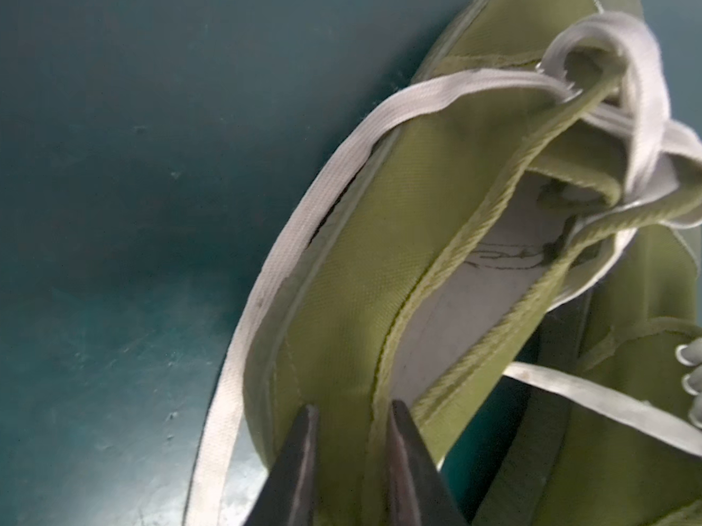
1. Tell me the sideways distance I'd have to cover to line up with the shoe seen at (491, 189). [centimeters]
right 3.9 cm
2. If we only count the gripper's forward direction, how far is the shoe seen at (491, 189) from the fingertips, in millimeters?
30 mm
